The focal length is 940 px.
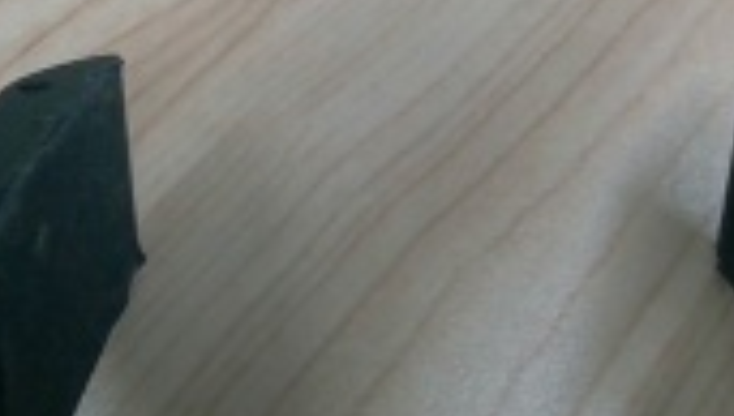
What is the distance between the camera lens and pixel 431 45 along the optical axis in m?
0.117

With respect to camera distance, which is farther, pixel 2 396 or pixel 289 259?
pixel 289 259

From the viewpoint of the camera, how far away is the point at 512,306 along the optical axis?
0.343ft

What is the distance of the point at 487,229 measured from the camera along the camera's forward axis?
108 mm

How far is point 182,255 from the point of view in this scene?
0.349 ft

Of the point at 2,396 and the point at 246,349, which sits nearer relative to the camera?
the point at 2,396

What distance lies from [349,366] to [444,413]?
1.1cm

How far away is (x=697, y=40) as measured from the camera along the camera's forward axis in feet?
0.386

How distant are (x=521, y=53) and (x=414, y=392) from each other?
0.146ft

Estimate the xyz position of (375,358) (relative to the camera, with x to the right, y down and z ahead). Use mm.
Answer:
(1, 16, 102)

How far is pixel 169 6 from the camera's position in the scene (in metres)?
0.118

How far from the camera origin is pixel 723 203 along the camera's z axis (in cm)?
10.7

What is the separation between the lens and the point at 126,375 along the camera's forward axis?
10.1 cm

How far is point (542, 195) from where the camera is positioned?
0.360 feet

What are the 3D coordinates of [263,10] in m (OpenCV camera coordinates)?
(-0.013, -0.025, 0.118)

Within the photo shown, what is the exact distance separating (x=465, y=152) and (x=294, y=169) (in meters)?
0.021

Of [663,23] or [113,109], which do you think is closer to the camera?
[113,109]

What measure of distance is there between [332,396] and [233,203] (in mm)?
25

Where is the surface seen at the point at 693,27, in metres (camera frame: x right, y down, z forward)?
(0.042, -0.023, 0.118)
